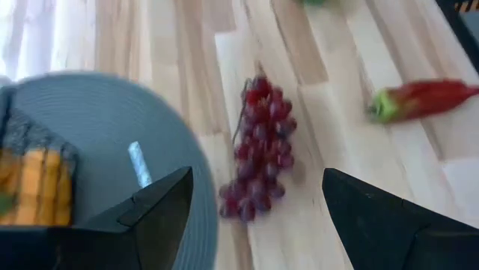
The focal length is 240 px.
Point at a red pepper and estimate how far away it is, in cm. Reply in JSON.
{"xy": [423, 98], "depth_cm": 25.7}
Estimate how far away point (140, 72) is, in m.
0.317
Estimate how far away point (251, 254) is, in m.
0.242
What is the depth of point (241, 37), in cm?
33.2
